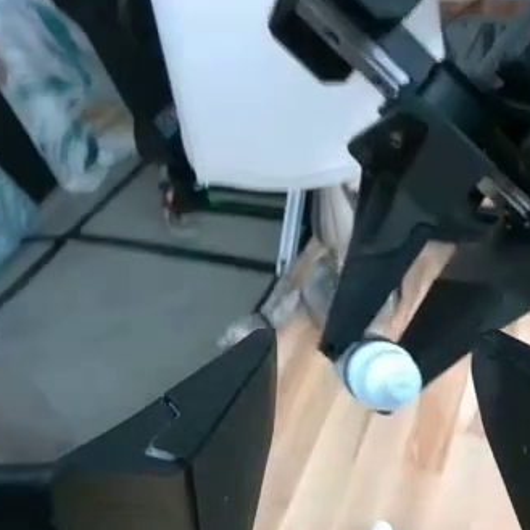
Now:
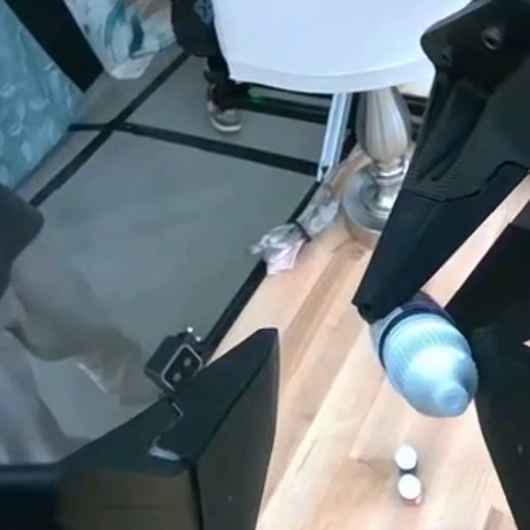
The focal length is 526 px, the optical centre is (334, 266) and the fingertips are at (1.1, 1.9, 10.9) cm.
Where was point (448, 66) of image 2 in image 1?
[370, 164]
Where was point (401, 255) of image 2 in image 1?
[352, 301]
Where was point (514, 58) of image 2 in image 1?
[411, 151]
